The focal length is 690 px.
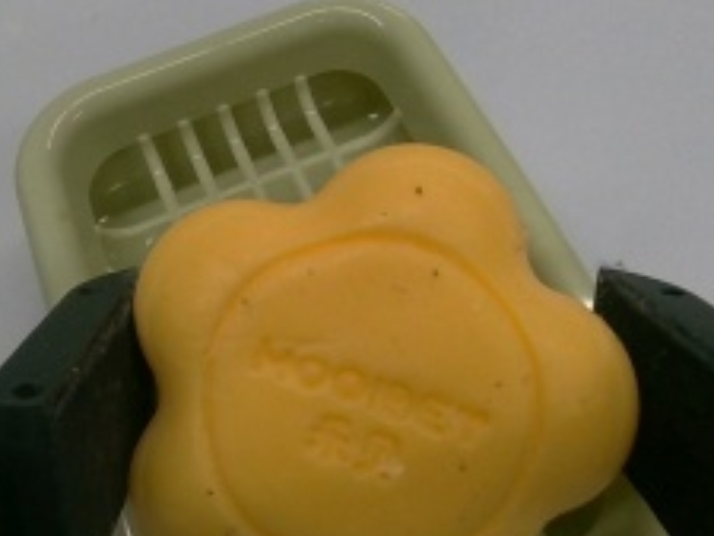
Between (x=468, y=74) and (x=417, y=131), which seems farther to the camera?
(x=468, y=74)

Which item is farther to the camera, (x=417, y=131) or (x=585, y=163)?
(x=585, y=163)

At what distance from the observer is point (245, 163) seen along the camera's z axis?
14.2cm

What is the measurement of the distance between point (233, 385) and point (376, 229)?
0.023 m

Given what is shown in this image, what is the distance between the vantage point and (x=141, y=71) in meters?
0.132

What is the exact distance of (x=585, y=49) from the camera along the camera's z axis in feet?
0.578

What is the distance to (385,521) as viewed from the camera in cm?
7.1

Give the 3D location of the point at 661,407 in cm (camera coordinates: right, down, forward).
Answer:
(3.6, 1.7, 8.4)

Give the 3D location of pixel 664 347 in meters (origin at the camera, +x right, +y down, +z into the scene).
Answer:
(0.036, 0.009, 0.083)

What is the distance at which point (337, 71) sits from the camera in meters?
0.145

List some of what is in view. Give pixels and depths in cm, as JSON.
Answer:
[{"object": "pale green soap dish", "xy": [103, 134], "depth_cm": 13.3}]

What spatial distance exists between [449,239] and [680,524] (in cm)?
4.3

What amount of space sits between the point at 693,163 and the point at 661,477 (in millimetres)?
102

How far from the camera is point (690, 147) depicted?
0.542 ft

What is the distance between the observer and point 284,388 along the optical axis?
72 mm

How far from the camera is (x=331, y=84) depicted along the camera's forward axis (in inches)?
5.76

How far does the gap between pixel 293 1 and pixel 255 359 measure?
13.4 cm

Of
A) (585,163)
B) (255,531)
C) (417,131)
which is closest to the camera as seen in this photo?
(255,531)
